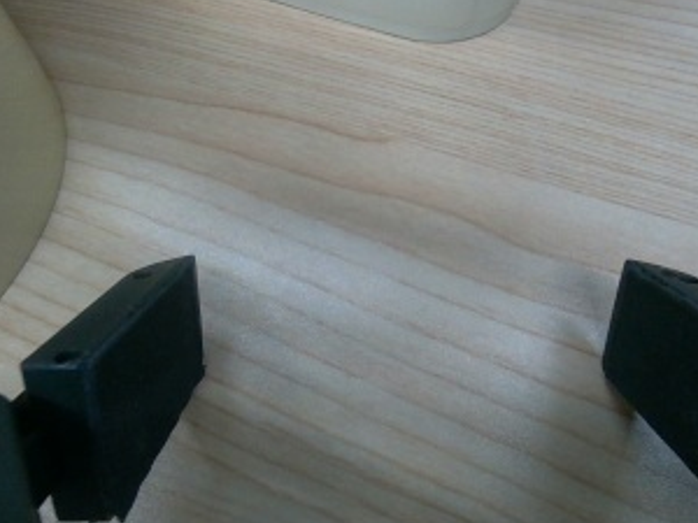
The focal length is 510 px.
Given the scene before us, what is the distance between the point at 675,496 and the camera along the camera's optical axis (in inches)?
3.58

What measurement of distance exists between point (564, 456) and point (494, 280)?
3.8 cm

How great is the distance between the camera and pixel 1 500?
46 mm

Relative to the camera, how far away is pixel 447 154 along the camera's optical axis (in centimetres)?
12.8

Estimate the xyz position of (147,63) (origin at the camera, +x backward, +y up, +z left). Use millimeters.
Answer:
(-144, 56, 57)

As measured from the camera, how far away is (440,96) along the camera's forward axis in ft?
0.448

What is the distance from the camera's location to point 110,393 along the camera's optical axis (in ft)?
0.207

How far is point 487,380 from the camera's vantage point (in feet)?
0.333

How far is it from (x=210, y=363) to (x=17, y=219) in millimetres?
54

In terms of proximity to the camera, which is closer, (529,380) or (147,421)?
(147,421)

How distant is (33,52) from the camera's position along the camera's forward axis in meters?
0.147

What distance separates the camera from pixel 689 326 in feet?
0.232

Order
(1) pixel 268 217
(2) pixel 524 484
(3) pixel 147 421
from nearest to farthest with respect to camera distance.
(3) pixel 147 421 < (2) pixel 524 484 < (1) pixel 268 217

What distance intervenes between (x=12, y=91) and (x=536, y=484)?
0.134m

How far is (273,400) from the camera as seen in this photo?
10.0cm

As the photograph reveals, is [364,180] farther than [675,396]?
Yes

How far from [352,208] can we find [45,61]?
0.334 ft

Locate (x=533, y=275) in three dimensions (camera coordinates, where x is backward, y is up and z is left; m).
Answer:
(-0.112, -0.003, -0.041)

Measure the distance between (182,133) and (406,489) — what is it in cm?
10.1

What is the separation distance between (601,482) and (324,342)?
59 mm

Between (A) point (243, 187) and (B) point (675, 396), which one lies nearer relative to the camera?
(B) point (675, 396)

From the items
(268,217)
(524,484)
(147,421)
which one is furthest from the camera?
(268,217)

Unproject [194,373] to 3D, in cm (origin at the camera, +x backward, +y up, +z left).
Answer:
(-9.7, -2.1, 3.0)
